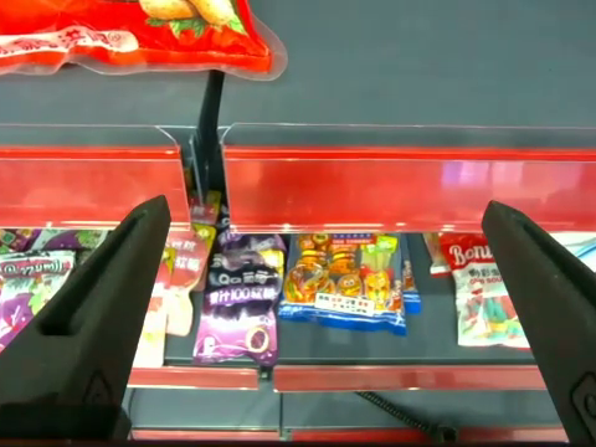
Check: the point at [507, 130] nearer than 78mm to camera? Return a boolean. False
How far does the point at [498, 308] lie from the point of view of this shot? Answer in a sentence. Looking through the camera, the point at [498, 308] is about 522mm away.
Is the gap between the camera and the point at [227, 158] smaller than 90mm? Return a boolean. False
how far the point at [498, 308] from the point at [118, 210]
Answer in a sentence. The Euclidean distance from the point at [498, 308] to the point at [118, 210] measures 492mm.
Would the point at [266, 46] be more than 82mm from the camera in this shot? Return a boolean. True
